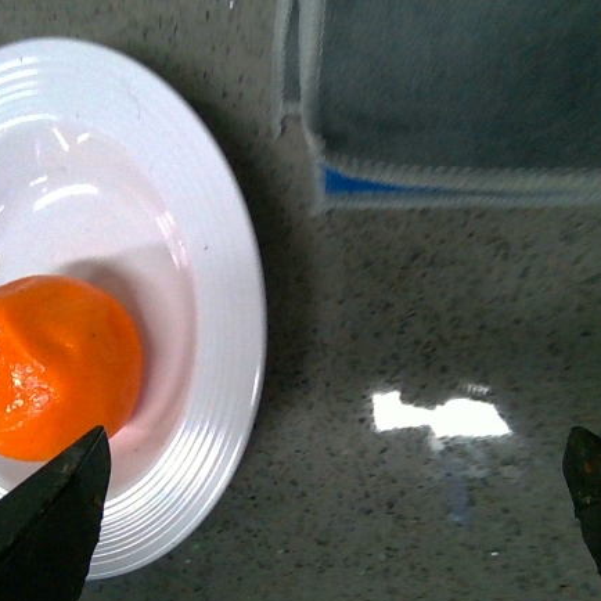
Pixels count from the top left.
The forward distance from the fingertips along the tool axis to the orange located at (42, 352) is 8 cm.
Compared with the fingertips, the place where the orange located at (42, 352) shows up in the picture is higher.
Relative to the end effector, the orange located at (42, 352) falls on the left.
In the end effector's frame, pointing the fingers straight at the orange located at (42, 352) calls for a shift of 9 cm left and 4 cm down.
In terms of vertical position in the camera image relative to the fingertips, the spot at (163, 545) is further down.
